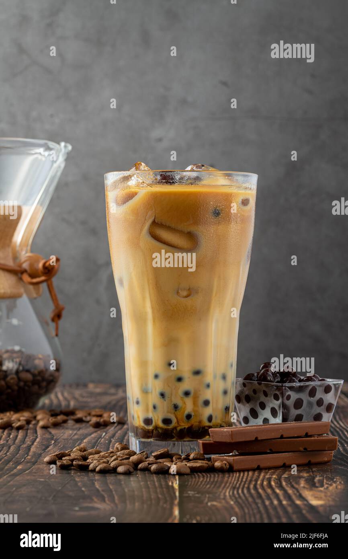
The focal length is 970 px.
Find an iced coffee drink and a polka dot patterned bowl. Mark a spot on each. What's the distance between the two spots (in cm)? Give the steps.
Iced coffee drink: pixel (179, 296), depth ≈ 54.2 cm
Polka dot patterned bowl: pixel (286, 401), depth ≈ 54.9 cm
Gap in the image plane ≈ 8.5 cm
Depth gap = 54.9 − 54.2 = 0.7 cm
Total distance = √(gap in the image plane² + depth gap²) = √(8.5² + 0.7²) = 8.5 cm
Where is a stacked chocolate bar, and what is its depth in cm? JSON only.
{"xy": [271, 445], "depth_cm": 51.1}
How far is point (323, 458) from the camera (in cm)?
52.1
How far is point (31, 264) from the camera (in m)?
0.710
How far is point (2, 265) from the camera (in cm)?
70.2
